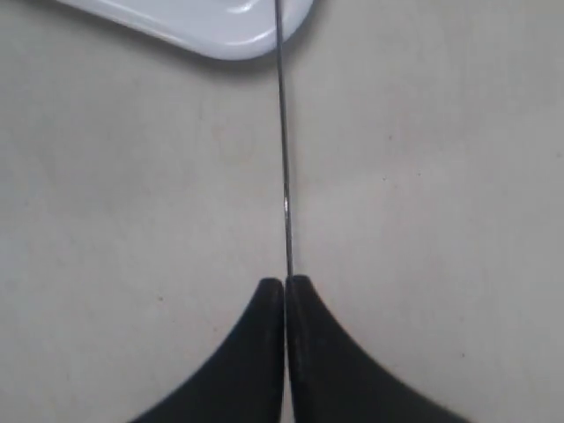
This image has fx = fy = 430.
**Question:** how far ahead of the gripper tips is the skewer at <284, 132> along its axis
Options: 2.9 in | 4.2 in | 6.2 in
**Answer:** 2.9 in

